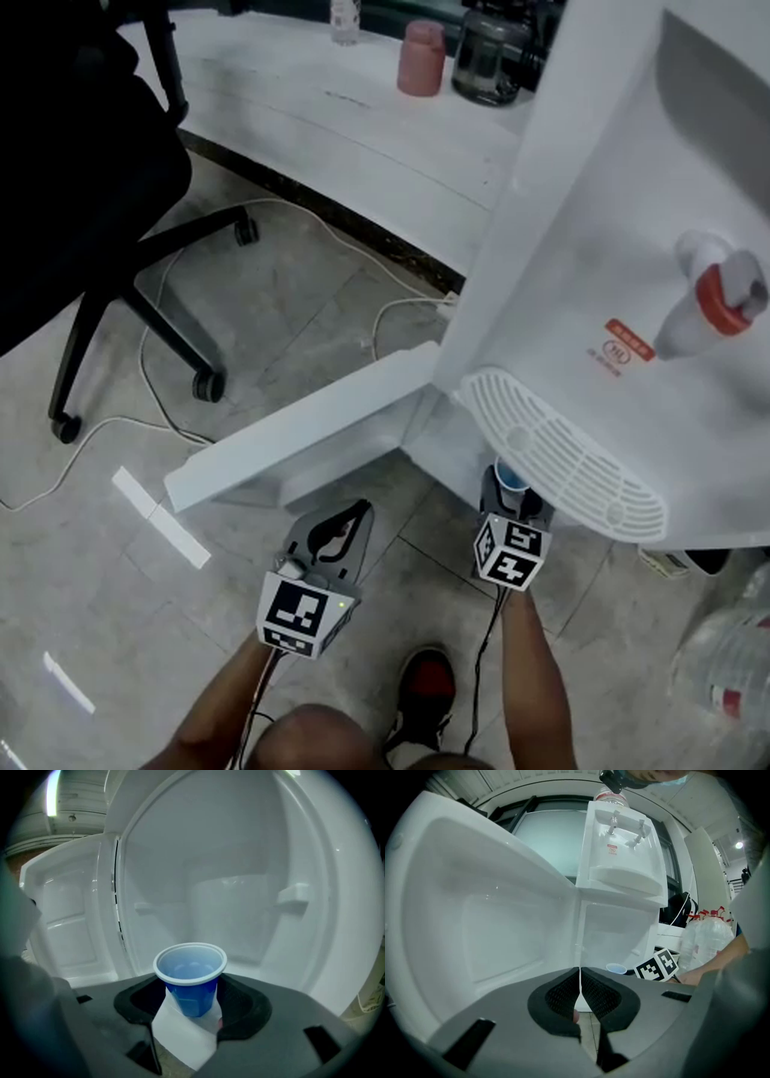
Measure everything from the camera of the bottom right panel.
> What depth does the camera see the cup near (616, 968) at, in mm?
The range from the camera to the cup near (616, 968) is 289 millimeters.
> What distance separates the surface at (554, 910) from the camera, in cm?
Measured from the camera, the surface at (554, 910) is 18.3 centimeters away.
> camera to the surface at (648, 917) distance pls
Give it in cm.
The distance from the camera to the surface at (648, 917) is 25.5 centimeters.
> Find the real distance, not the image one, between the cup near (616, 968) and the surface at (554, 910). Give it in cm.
Between the cup near (616, 968) and the surface at (554, 910), the distance is 28.3 centimeters.
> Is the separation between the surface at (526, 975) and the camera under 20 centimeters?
yes
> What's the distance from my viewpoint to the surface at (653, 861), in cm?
The estimated depth of the surface at (653, 861) from the camera is 22.8 centimeters.
